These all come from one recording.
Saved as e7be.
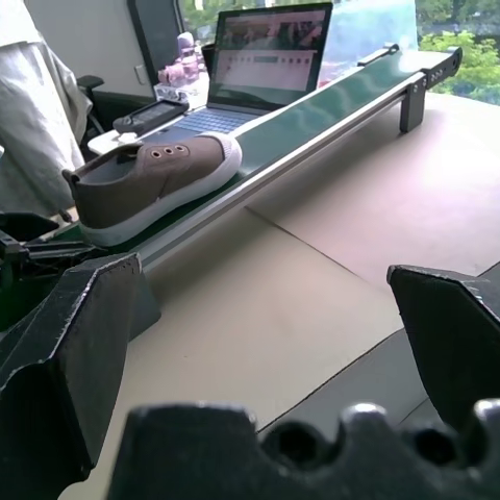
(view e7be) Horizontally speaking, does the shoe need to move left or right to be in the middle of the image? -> right
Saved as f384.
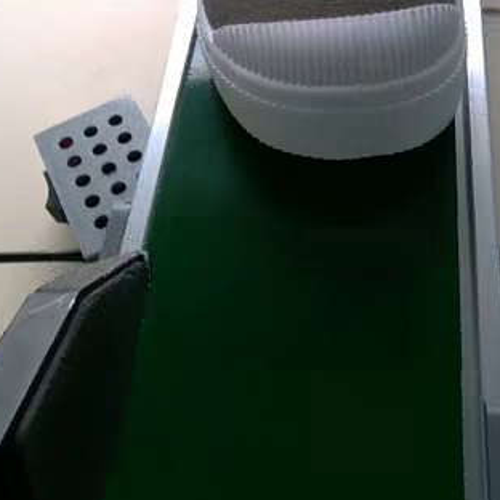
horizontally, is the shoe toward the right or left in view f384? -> right
